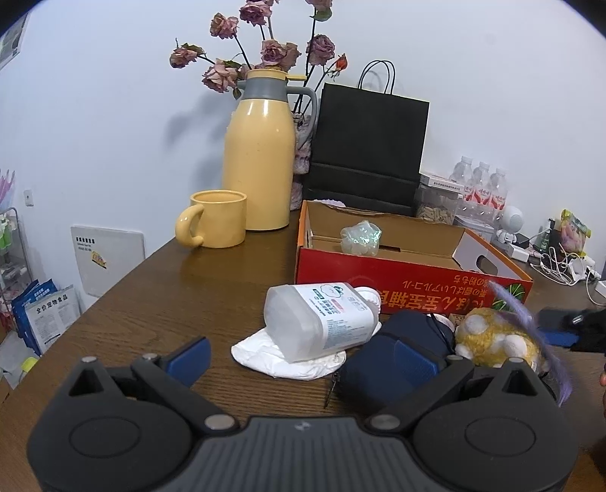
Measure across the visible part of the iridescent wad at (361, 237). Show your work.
Physical size ≈ 6.1 cm
Opposite edges: (341, 236), (379, 238)
Size in the image = √((379 - 341)² + (238 - 236)²) = 38 px
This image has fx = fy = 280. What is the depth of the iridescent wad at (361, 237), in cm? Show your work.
Depth = focal length × physical size / size in the image = 280 × 6.1 / 38 = 44.9 cm
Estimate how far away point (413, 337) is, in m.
0.237
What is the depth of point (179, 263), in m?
0.378
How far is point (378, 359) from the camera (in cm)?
21.3
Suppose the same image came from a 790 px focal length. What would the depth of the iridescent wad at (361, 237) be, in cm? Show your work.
Depth = focal length × physical size / size in the image = 790 × 6.1 / 38 = 126.8 cm
